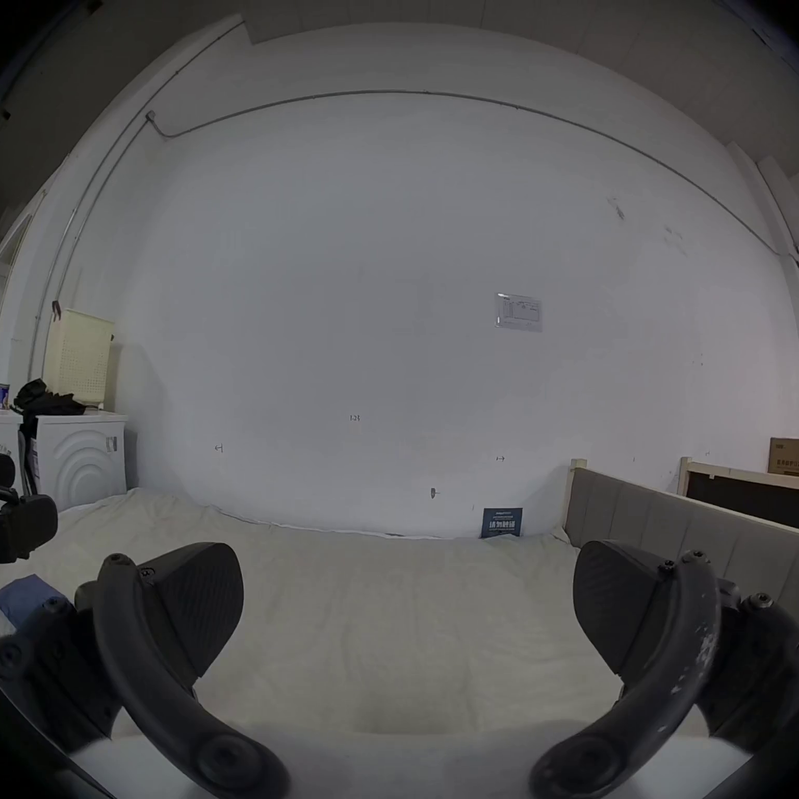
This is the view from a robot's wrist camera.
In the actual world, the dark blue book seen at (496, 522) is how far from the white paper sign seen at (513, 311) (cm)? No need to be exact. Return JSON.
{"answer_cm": 91}

